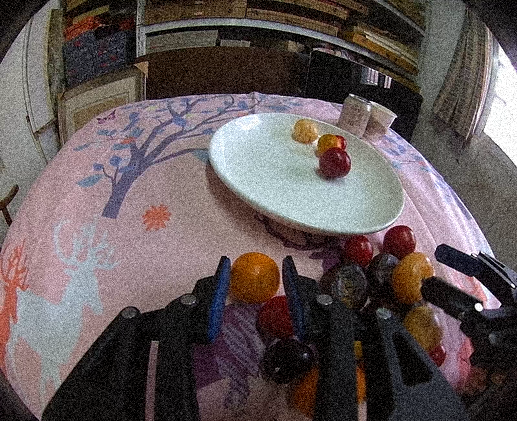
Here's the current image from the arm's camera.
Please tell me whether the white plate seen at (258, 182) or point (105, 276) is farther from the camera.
The white plate seen at (258, 182).

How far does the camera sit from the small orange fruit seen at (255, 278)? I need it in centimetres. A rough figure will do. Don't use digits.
Twelve centimetres.

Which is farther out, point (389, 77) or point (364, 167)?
Point (389, 77).

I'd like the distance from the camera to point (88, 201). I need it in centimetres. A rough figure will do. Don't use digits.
Eighteen centimetres.

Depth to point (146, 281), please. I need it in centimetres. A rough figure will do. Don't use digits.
Fourteen centimetres.

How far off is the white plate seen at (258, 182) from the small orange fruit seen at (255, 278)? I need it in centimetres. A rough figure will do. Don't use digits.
Thirteen centimetres.

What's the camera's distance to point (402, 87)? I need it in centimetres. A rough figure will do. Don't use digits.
Eighty-six centimetres.

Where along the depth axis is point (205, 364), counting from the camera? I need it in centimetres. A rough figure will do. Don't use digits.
Ten centimetres.

